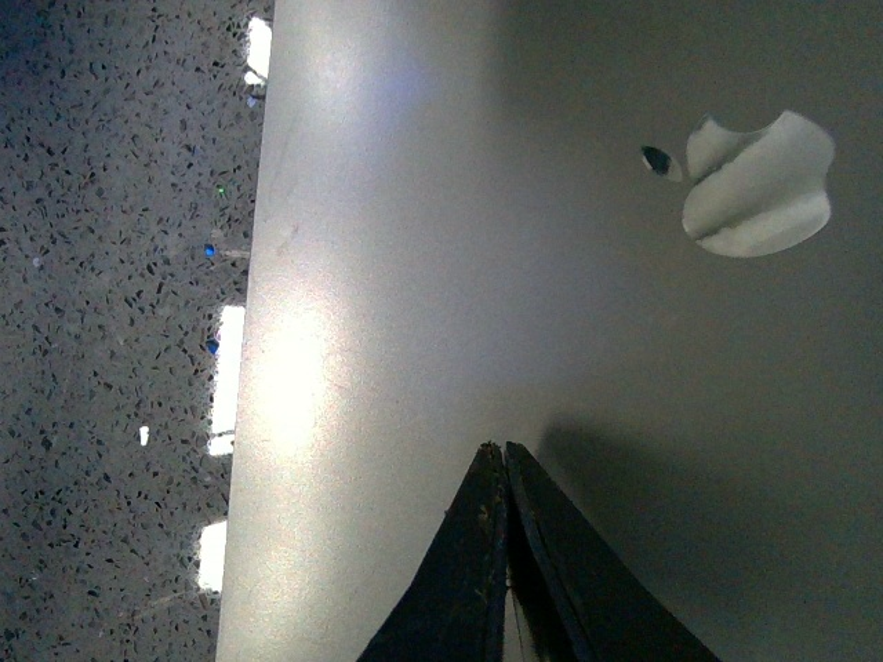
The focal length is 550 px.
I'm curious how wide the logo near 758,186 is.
approx. 2.5 centimetres
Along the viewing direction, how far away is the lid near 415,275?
approx. 11.5 centimetres
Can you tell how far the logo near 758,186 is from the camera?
approx. 10.7 centimetres
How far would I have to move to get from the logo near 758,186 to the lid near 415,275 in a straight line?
approx. 7.0 centimetres
